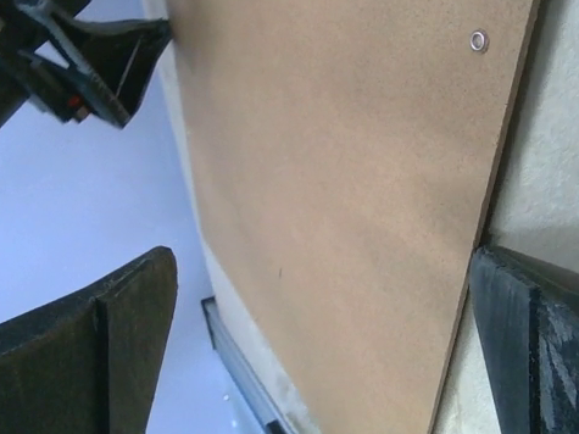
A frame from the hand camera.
(1) Find the distance between point x=333, y=206 and the camera.
Solution: 231 mm or so.
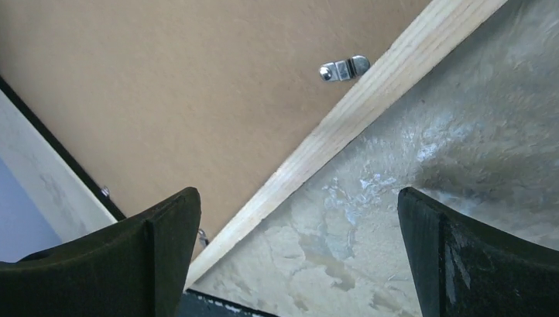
(2) Find the distance between point x=149, y=80 and the camera.
Solution: 227 mm or so.
